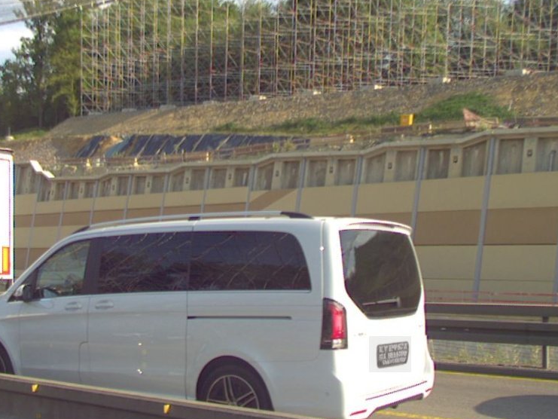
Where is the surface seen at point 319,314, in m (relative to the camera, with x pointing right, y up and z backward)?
(0.29, -0.76, -5.68)

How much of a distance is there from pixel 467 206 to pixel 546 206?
5034 millimetres

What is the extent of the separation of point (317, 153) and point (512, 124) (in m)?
15.0

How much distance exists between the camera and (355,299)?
5565mm

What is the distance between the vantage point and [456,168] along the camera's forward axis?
5727cm

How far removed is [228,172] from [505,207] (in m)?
24.0

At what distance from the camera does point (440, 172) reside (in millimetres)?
58380

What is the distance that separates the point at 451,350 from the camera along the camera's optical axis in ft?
20.9

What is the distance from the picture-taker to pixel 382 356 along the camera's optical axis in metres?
5.44

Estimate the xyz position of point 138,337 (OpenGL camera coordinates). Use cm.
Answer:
(-125, -111, -655)

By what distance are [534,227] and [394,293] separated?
5038cm

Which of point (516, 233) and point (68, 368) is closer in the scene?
point (68, 368)

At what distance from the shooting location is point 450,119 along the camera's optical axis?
233 feet

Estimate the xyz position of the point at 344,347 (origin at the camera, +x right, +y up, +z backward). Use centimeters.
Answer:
(46, -97, -556)

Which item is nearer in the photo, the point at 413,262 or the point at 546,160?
the point at 413,262

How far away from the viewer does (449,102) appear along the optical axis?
7506 centimetres

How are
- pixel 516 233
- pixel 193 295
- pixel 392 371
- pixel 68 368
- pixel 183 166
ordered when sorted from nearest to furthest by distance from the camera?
1. pixel 392 371
2. pixel 193 295
3. pixel 68 368
4. pixel 516 233
5. pixel 183 166

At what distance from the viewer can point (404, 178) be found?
5979cm

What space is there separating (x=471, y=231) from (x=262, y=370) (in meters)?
50.9

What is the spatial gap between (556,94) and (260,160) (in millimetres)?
25988

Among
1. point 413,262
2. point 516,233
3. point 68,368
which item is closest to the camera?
point 413,262

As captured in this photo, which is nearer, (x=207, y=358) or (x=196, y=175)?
(x=207, y=358)

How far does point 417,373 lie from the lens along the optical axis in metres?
5.75
